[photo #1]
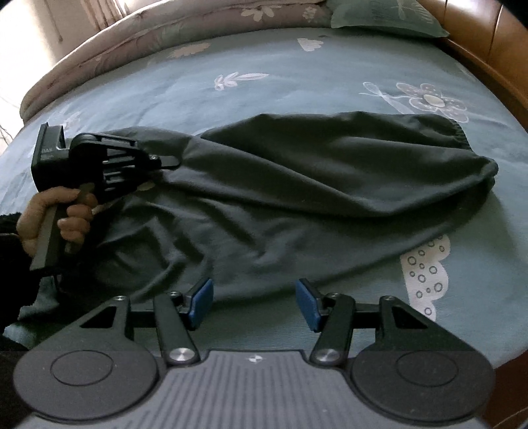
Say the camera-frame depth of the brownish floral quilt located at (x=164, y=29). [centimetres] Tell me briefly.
It's roughly 65.1 cm from the lens.
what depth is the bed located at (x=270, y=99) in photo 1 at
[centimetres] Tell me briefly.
37.4 cm from the camera.
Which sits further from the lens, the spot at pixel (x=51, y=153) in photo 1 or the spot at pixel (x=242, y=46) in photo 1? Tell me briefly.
The spot at pixel (x=242, y=46) in photo 1 is further away.
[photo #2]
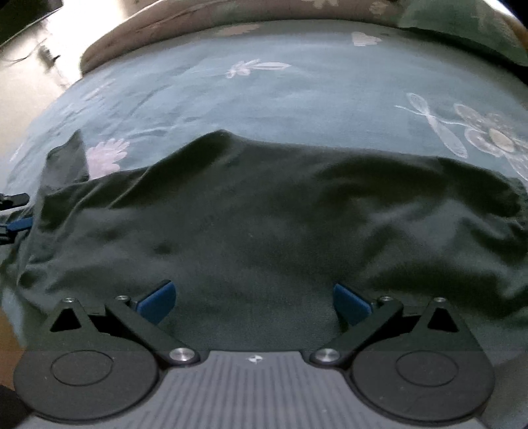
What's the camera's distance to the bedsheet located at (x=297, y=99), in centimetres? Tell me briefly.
The depth is 27.0 cm.
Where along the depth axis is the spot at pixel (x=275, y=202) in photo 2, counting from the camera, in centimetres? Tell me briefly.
18.2 cm or so.
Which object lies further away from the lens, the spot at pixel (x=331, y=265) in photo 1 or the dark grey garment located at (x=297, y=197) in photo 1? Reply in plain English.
Looks like the dark grey garment located at (x=297, y=197) in photo 1.
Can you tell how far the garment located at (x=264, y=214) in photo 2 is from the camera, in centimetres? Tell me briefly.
It's roughly 17.9 cm from the lens.
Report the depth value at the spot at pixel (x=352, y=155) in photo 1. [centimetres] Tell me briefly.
It's 26.6 cm away.
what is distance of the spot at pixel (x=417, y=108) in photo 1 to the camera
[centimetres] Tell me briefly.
Depth: 32.5 cm.
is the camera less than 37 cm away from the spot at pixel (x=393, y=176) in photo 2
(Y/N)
Y
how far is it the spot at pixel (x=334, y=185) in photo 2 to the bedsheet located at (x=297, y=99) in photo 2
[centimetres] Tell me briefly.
15.7 cm
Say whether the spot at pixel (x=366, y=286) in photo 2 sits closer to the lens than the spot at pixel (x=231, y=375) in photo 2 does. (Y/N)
N
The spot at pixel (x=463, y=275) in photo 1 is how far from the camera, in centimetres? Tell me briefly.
18.1 cm, roughly.
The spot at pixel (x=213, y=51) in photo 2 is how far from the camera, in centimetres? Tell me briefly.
About 46.2 cm from the camera.
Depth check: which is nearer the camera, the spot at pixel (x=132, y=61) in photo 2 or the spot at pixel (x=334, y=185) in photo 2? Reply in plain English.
The spot at pixel (x=334, y=185) in photo 2, by the look of it.
